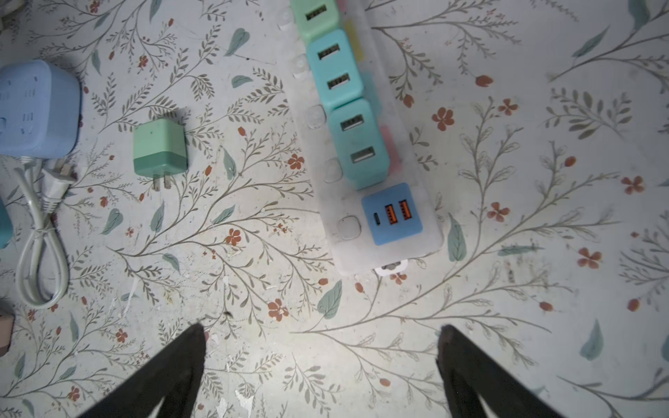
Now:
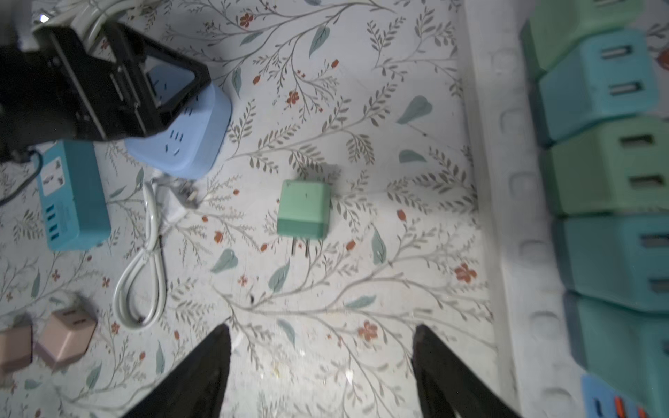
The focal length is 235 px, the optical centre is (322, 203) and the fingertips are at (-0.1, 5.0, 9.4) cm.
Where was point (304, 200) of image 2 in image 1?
[150, 137]
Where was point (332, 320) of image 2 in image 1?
[205, 238]
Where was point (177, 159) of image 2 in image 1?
[32, 136]
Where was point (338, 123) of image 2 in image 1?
[181, 71]
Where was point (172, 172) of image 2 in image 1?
[31, 150]
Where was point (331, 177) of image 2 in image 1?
[184, 119]
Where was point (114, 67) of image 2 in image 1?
out of view
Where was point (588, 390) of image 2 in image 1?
[367, 208]
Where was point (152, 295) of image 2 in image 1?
[56, 272]
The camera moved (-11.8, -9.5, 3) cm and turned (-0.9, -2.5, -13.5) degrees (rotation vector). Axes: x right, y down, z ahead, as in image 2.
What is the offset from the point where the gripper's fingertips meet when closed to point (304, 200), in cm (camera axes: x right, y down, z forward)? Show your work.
Match in image 1: (150, 137)
Lens distortion: small
Corrected for the turn = (150, 137) rotated by (0.9, 2.5, 13.5) degrees = (184, 99)
Parallax in x = 184 − 304 = -120 px
Pixels from centre = 184 − 322 = -138 px
Depth = (focal length × move right − pixels from centre × move ahead) / parallax = (235 × (-11.8) − (-138) × 3) / (-120) = (-2773 − (-414)) / (-120) = -2359 / (-120) = 19.7 cm
Right of the camera = (x − centre x) × depth / focal length = (304 − 322) × 19.7 / 235 = -1.5 cm
Down from the camera = (y − centre y) × depth / focal length = (200 − 203) × 19.7 / 235 = -0.3 cm
From the fingertips = (right, down, depth) − fingertips = (-1.5, -0.3, 19.7) − (-0.1, 5.0, 9.4) = (-1.4, -5.3, 10.3) cm
Would closing now pinch that exact spot? no
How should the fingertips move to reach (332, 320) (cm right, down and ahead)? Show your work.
Match in image 1: (205, 238)
Lens distortion: small
Corrected for the turn = (205, 238) rotated by (0.9, 2.5, 13.5) degrees = (213, 207)
Parallax in x = 213 − 332 = -119 px
Pixels from centre = 213 − 322 = -109 px
Depth = (focal length × move right − pixels from centre × move ahead) / parallax = (235 × (-11.8) − (-109) × 3) / (-119) = (-2773 − (-327)) / (-119) = -2446 / (-119) = 20.6 cm
Right of the camera ≈ 0.9 cm
Down from the camera ≈ 9.6 cm
From the fingertips = (right, down, depth) − fingertips = (0.9, 9.6, 20.6) − (-0.1, 5.0, 9.4) = (1.0, 4.6, 11.2) cm
Would closing now pinch that exact spot? no
